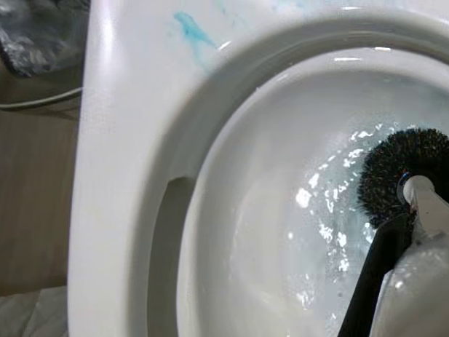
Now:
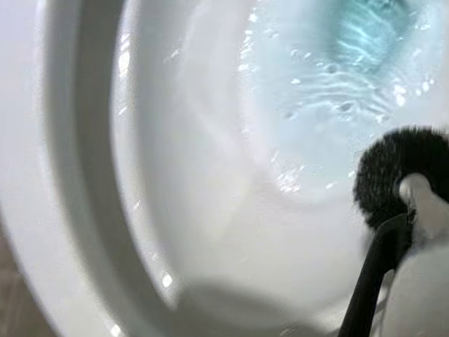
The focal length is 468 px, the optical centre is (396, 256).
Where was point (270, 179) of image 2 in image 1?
[318, 335]
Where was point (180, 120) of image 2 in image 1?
[234, 296]
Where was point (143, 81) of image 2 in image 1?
[203, 272]
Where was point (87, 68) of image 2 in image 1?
[158, 279]
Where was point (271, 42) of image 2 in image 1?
[312, 212]
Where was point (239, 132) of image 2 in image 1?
[287, 295]
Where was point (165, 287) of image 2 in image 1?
out of view
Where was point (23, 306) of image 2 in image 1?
out of view
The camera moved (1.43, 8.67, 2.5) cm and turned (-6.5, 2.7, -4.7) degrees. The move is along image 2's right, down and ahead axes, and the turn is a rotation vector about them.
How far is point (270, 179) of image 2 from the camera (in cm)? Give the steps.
In image 1: (318, 335)
Lens distortion: small
Without the rotation = (318, 335) rotated by (6.5, -2.7, 4.7) degrees = (292, 274)
Shift in y = 274 − 179 = 95 px
Pixels from centre = 274 − 256 = 18 px
Depth = (focal length × move down − pixels from centre × move ahead) / shift = (468 × 8.67 − 18 × 2.5) / 95 = (4057.56 − 45) / 95 = 4012.56 / 95 = 42.2 cm
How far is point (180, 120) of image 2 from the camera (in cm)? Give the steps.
In image 1: (234, 296)
Lens distortion: small
Without the rotation = (234, 296) rotated by (6.5, -2.7, 4.7) degrees = (209, 229)
Shift in y = 229 − 120 = 109 px
Pixels from centre = 229 − 256 = -27 px
Depth = (focal length × move down − pixels from centre × move ahead) / shift = (468 × 8.67 − (-27) × 2.5) / 109 = (4057.56 − (-67.5)) / 109 = 4125.06 / 109 = 37.8 cm
